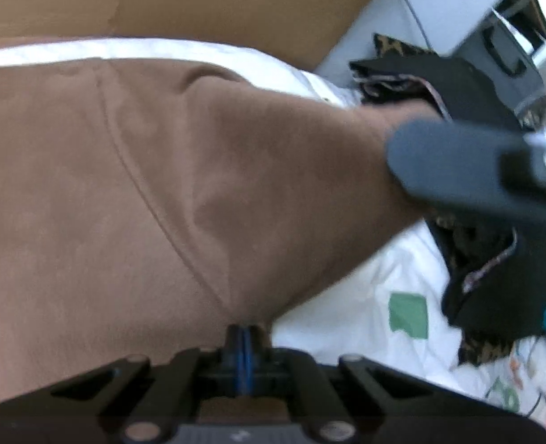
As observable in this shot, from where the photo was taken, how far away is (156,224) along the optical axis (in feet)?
0.56

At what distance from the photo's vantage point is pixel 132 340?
14.1 cm

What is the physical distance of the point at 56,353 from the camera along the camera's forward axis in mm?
118

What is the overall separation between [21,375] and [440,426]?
15.5 cm

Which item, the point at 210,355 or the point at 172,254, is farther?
the point at 172,254

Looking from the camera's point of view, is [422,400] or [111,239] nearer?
[422,400]

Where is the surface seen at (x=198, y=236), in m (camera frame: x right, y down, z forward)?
(-0.038, 0.007, 0.166)

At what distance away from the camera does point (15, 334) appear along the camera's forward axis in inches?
4.31

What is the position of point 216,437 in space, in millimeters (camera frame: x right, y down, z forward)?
(-10, 42, 54)

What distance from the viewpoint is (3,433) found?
39 millimetres

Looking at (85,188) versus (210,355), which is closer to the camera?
(210,355)

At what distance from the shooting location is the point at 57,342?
0.12 meters

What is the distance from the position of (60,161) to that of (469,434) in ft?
0.74

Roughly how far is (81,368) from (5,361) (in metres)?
0.04

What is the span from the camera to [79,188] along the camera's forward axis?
168mm

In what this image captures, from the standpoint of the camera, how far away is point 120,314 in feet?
0.47

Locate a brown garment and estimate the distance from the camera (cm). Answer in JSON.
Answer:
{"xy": [56, 191], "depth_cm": 15.8}

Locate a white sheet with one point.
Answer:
[342, 321]

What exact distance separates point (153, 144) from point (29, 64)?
14.2 centimetres
